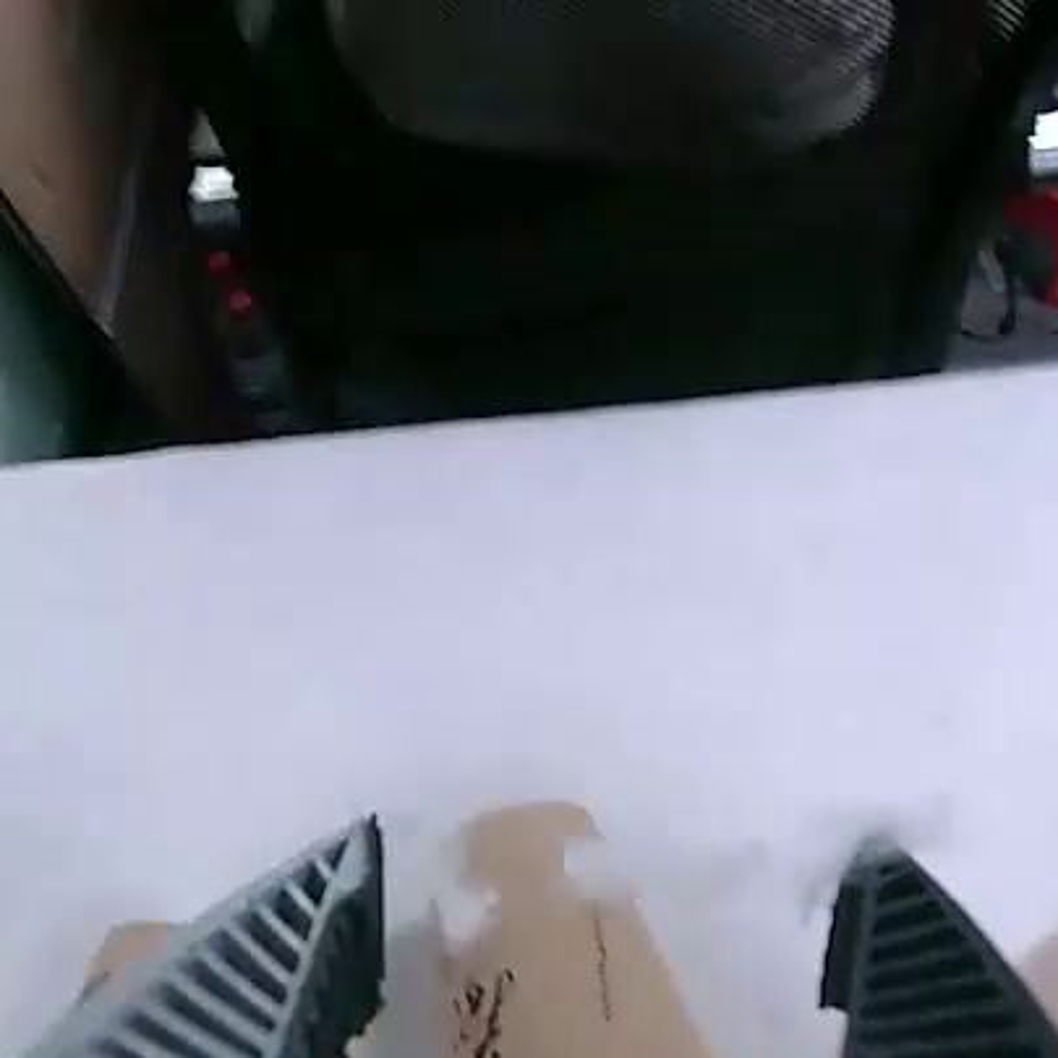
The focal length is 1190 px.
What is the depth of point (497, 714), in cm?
37.3
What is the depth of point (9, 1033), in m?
0.348
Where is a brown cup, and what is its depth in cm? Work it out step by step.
Location: (568, 1033)
Opposite edges: (440, 1017), (664, 957)
Span in the image = sqrt((664 - 440)^2 + (1017 - 957)^2) = 232 px
True span ≈ 5.7 cm
Distance = focal length * true span / span in the image = 1190 * 5.7 / 232 = 29.2 cm
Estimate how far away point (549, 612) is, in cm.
38.4
